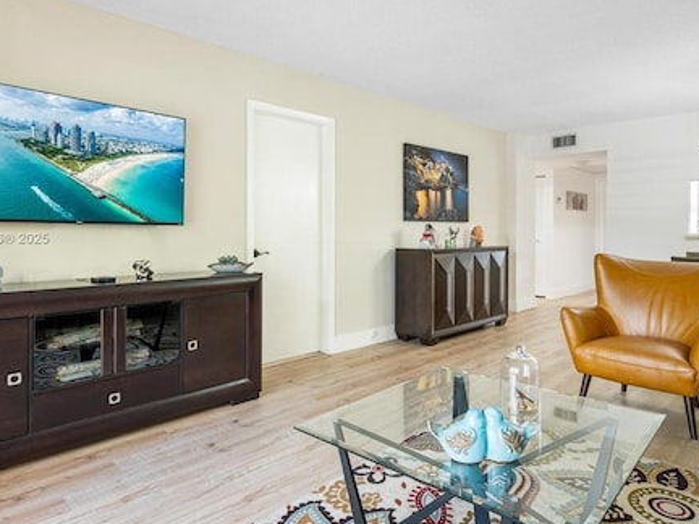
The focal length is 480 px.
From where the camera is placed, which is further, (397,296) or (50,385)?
(397,296)

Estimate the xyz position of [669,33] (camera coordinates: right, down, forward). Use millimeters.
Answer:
(2134, -1530, 3103)

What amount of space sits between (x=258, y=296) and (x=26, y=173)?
4.65 ft

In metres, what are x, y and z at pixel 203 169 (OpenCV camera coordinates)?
(-1.02, -0.65, 3.34)

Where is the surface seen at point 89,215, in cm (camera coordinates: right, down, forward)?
(-148, -27, 277)

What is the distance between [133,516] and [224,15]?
268 centimetres

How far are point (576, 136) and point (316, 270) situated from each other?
4.04 m

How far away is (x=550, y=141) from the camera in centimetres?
628

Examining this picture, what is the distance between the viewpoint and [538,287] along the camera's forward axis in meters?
8.11

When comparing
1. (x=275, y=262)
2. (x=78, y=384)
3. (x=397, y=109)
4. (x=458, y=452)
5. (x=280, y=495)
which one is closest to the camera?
(x=458, y=452)

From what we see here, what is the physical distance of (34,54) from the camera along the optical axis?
2.63m

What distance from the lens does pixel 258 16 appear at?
115 inches

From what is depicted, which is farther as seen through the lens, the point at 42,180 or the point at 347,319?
the point at 347,319

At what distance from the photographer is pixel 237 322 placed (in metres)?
3.01

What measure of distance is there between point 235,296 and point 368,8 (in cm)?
191

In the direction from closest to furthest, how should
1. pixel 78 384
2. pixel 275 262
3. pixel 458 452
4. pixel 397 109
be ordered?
pixel 458 452, pixel 78 384, pixel 275 262, pixel 397 109

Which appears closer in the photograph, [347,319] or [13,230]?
[13,230]

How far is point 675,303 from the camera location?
295cm

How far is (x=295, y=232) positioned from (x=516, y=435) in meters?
2.95

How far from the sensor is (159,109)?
3120 mm

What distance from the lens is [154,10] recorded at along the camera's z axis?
285 centimetres

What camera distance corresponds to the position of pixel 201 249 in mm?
3363

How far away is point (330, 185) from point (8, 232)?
7.81ft
